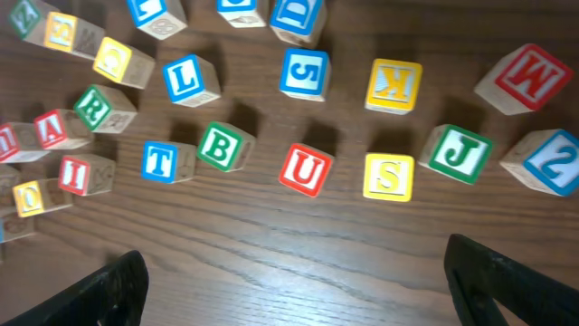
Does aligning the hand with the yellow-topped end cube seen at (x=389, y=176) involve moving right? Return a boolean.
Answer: True
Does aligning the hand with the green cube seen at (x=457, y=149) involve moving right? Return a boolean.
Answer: True
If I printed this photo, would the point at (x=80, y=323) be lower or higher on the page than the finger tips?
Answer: In the photo, the point at (x=80, y=323) appears lower than the finger tips.
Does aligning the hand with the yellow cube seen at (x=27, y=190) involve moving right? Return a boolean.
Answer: False
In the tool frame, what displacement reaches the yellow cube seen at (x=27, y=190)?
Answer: Move 23.8 cm to the left, 6.4 cm down and 15.8 cm forward.
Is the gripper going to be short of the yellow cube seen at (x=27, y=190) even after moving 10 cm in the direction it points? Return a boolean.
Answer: True
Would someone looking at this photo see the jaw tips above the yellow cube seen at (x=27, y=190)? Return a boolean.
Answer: False.
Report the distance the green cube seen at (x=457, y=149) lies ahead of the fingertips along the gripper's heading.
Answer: Around 9.8 cm to go.
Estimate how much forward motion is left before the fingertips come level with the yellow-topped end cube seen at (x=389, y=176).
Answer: I'd say 10.1 cm.
